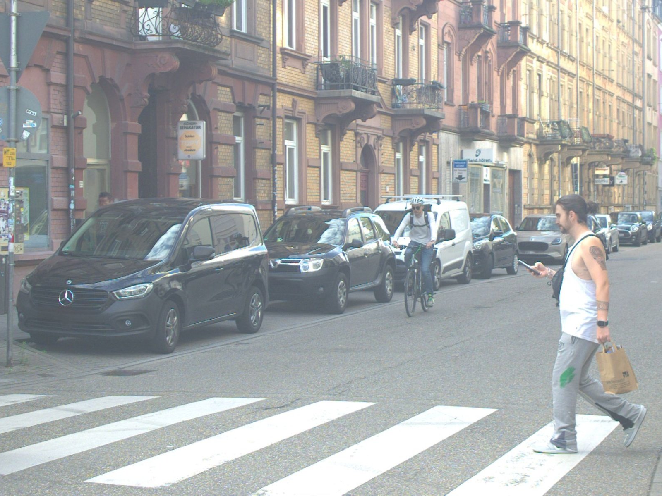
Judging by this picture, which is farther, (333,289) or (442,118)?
(442,118)

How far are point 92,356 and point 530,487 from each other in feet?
29.2

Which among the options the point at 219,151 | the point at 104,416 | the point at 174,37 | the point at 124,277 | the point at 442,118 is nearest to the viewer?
the point at 104,416

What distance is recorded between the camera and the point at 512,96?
54.5m

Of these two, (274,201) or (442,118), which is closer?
(274,201)

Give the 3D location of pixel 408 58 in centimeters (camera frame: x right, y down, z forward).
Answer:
(230, -557, 4197)

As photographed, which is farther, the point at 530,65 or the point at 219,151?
the point at 530,65

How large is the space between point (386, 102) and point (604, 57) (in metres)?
42.0

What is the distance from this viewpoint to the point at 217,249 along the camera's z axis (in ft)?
57.8

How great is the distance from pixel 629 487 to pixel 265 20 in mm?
24518

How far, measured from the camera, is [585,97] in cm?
7072

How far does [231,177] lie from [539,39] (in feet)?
95.1

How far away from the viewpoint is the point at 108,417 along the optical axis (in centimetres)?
1101

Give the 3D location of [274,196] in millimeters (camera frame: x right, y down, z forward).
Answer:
(-1272, -1154, 32191)

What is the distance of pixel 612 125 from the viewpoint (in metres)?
79.3

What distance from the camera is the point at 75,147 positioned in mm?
23872

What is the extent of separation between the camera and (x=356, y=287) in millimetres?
22666

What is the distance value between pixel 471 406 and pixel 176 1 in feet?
50.3

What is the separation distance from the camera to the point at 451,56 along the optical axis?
4621 centimetres

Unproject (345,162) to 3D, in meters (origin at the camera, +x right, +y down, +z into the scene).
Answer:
(0.39, -2.23, 37.11)

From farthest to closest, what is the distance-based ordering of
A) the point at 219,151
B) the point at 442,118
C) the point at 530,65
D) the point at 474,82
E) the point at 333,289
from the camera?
the point at 530,65 > the point at 474,82 > the point at 442,118 > the point at 219,151 > the point at 333,289

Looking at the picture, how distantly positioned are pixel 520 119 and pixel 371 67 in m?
16.4

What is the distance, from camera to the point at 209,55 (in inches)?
1044
